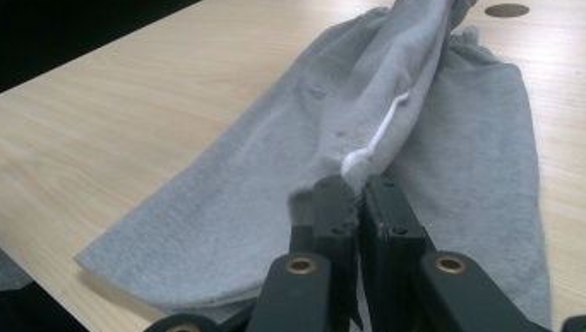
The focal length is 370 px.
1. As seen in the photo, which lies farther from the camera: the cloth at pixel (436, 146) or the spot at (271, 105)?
Of the two, the cloth at pixel (436, 146) and the spot at (271, 105), the farther is the spot at (271, 105).
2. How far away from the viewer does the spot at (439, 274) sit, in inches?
The z-distance from the camera to the spot at (439, 274) is 2.7 in.
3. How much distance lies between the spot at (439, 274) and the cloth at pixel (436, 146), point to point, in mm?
The estimated distance from the cloth at pixel (436, 146) to the spot at (439, 274) is 219 mm.
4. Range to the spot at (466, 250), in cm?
Along the camera's viewing axis, the spot at (466, 250) is 19.7 cm out.
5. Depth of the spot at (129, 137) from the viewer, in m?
The spot at (129, 137) sits 0.368 m from the camera.
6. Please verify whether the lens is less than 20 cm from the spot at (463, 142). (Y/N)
N
